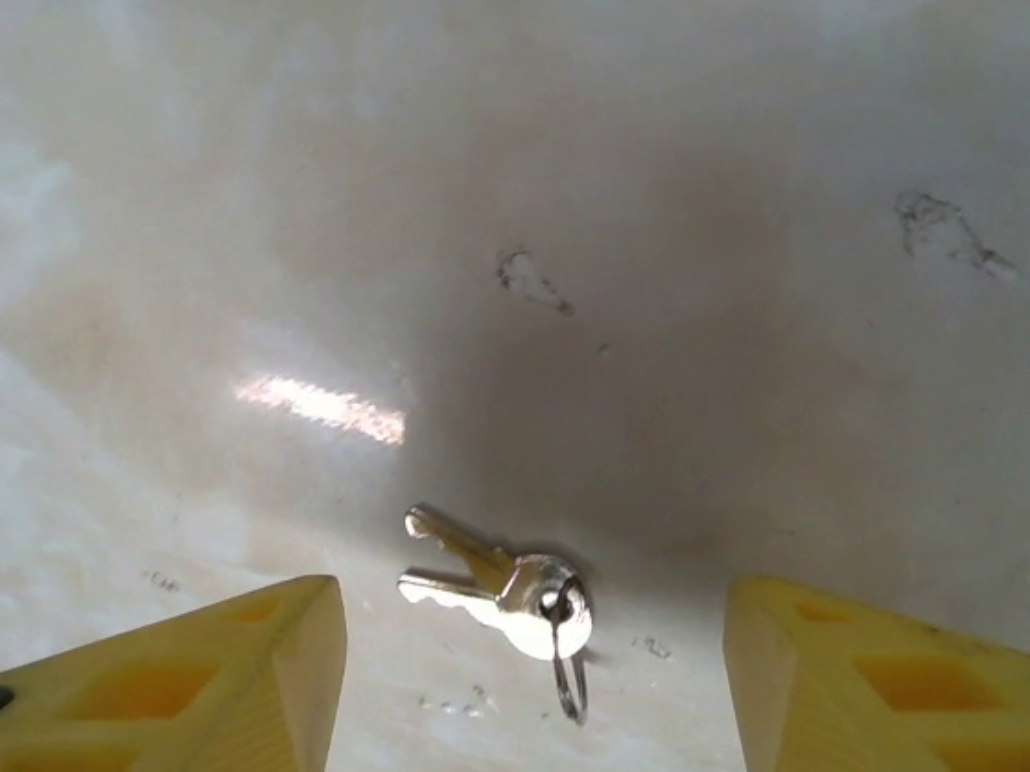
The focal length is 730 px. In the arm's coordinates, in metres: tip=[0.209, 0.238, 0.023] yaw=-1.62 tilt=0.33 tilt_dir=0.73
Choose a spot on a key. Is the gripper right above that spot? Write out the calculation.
Key: at (494, 592)
Where the gripper would land: (559, 552)
Offset right in the image ≈ -0.010 m
Offset up in the image ≈ -0.007 m
Image right, in the arm's axes = (cos(yaw), sin(yaw)) = (cos(-1.62), sin(-1.62)) = (-0.049, -0.999)
Image up, in the arm's axes = (-sin(yaw), cos(yaw)) = (0.999, -0.049)
Move = offset right × image right + offset up × image up = -0.010 × (-0.049, -0.999) + (-0.007) × (0.999, -0.049) = (-0.007, 0.010) m
New position = tip + move = (0.209, 0.238) + (-0.007, 0.010) = (0.202, 0.248) m
Length of the move = √((-0.007)² + 0.010²) = 0.012 m
Lined up (within 0.02 m)? 0.012 < 0.02, so yes
